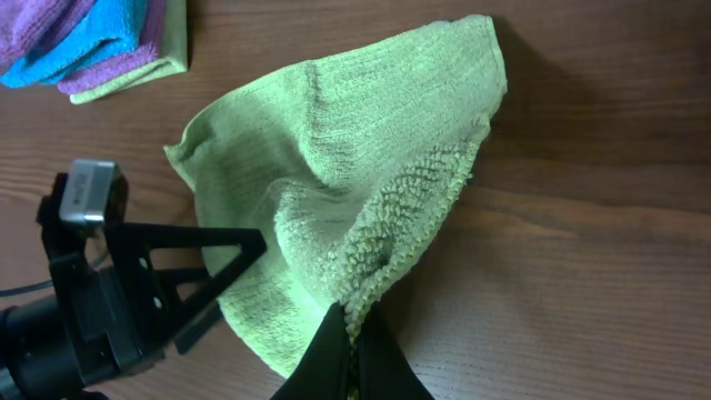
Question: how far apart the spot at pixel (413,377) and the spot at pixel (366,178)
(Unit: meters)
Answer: Approx. 0.202 m.

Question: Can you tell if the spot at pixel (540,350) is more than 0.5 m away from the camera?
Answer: No.

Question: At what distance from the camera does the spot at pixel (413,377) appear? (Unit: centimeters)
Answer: Approx. 5.9 cm.

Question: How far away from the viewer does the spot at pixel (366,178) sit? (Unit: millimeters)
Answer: Approx. 257 mm.

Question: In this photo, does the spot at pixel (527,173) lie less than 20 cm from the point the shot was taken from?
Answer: No.

